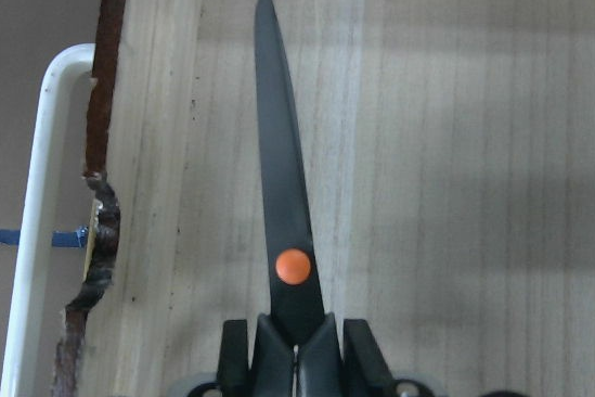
**Question:** What left-right shift would put the TCP in line with the scissors located at <280, 183> in cm?
**Answer:** Left by 0.5 cm

**Question:** Is it an upward or downward move in the gripper's image to point at the scissors located at <280, 183>?
**Answer:** Up

**Question:** For this image, determine the depth of the scissors located at <280, 183>. Measure in cm.
**Answer:** ~15.7 cm

